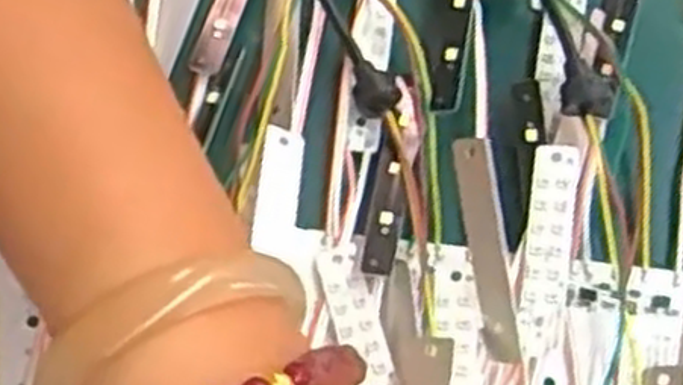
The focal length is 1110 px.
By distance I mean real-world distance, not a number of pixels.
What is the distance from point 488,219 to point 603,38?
7.8 cm

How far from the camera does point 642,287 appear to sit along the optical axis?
30.7 cm

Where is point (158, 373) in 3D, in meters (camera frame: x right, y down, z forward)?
(-0.035, 0.035, 0.211)

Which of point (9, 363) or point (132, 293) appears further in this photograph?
point (9, 363)

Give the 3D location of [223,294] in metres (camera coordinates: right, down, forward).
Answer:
(-0.023, 0.020, 0.218)

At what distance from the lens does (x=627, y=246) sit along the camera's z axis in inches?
12.21

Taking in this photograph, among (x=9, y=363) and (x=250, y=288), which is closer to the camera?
(x=250, y=288)

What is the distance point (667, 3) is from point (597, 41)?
32mm

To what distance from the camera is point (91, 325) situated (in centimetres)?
21.7

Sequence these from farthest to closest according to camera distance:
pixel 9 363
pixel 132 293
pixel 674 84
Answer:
pixel 674 84, pixel 9 363, pixel 132 293

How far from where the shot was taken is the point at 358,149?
32.4 centimetres

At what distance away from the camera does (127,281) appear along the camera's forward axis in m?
0.216

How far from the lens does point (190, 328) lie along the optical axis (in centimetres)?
21.2

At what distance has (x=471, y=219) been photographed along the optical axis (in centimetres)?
29.0

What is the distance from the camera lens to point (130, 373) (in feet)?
0.695

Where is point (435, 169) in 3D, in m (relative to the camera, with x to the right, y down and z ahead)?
(0.027, -0.007, 0.317)

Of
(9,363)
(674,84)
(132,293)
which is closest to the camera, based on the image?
(132,293)

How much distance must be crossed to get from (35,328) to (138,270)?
0.102 metres

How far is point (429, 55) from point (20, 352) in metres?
0.143

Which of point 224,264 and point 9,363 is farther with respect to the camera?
point 9,363

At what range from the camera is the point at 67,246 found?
222mm

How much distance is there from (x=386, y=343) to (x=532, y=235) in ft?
0.164

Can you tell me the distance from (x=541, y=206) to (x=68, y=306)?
14.0cm
